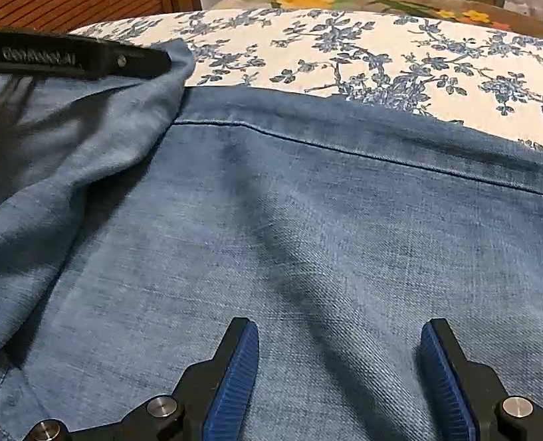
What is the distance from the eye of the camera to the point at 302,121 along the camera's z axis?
20.7 centimetres

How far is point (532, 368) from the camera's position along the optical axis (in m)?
0.105

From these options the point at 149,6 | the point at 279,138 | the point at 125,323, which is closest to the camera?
the point at 125,323

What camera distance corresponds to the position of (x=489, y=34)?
28.7 centimetres

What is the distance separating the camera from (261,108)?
218 millimetres

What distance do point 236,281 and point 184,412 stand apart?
74 millimetres

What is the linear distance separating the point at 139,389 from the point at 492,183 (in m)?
0.164

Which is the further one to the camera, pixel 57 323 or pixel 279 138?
pixel 279 138

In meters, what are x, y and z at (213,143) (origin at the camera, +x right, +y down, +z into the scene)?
(-0.030, -0.039, 0.209)

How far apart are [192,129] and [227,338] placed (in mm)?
141

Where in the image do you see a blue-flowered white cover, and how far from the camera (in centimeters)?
[409,52], 27.3 centimeters

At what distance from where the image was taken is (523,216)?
0.498ft

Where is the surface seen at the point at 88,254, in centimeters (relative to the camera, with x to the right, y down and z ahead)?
(-8.1, 1.4, 17.0)

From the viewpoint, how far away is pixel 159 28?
37.7cm

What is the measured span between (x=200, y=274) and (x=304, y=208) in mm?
48

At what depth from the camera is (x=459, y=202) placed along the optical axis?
163mm

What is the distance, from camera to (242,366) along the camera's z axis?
0.104 m

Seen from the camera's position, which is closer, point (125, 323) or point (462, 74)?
point (125, 323)
